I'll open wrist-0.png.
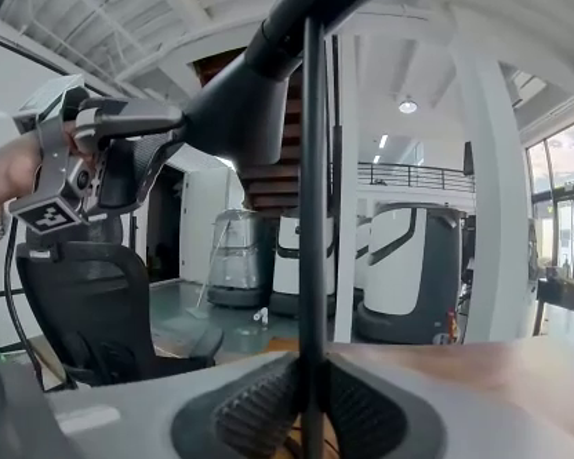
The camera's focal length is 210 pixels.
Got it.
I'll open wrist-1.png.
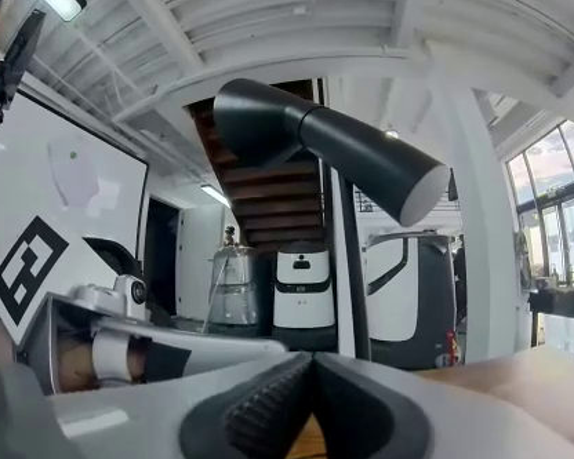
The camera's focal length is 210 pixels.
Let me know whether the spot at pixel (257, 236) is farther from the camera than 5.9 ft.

yes

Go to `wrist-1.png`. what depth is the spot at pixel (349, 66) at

~4.6 ft

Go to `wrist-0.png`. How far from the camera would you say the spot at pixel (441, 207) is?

~4.0 ft

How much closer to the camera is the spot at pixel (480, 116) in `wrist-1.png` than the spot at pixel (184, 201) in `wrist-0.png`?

8.9 ft

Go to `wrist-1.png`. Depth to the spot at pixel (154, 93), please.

~5.5 ft

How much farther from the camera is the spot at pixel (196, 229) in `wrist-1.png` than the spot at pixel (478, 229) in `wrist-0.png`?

8.9 ft

